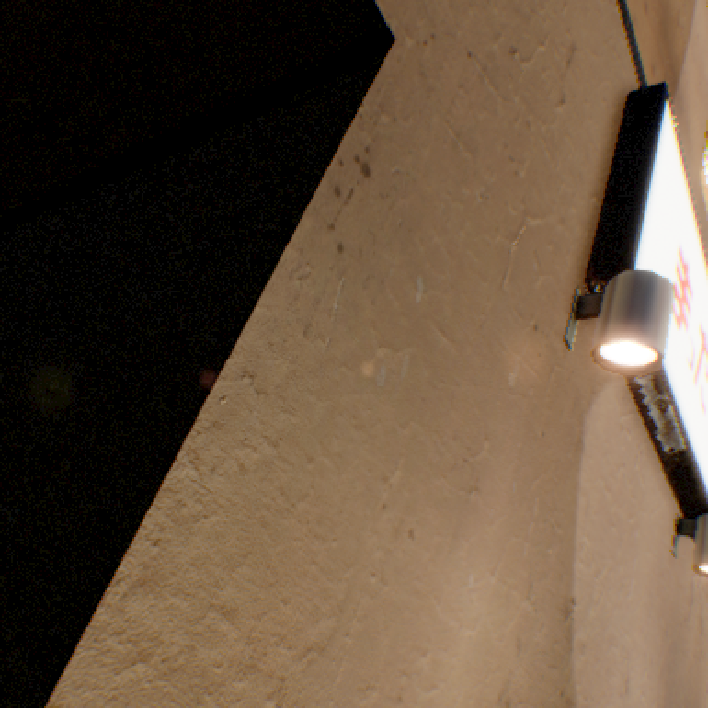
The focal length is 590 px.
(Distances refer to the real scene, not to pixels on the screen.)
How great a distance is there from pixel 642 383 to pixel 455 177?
7.03 feet

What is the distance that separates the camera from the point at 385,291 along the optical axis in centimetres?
180

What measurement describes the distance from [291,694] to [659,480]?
3835 mm

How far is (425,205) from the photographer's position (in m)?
2.00

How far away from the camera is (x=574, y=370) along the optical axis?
3.10 meters

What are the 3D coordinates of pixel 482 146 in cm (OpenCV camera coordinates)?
(48, -79, 234)

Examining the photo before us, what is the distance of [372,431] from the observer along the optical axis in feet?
5.65

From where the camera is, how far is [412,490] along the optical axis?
6.18ft

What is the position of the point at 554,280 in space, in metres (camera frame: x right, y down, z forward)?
(0.94, -0.34, 2.90)

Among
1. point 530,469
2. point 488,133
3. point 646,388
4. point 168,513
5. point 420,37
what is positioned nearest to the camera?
point 168,513

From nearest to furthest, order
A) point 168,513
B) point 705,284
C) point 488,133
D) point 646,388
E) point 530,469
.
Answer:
point 168,513 → point 488,133 → point 530,469 → point 646,388 → point 705,284

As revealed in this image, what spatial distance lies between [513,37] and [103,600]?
2627 millimetres

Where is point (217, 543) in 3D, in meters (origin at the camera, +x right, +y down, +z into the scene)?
(-0.30, 0.42, 1.26)

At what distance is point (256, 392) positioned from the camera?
137 cm

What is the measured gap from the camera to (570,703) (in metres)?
2.95

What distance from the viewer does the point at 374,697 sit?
169 centimetres

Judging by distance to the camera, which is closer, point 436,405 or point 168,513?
point 168,513

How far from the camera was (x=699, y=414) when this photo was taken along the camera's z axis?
4413 millimetres

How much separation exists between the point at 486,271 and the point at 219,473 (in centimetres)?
145

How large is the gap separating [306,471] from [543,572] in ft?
5.58

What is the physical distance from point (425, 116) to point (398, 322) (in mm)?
716

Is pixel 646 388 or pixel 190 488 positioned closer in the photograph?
pixel 190 488

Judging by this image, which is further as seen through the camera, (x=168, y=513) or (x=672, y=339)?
(x=672, y=339)
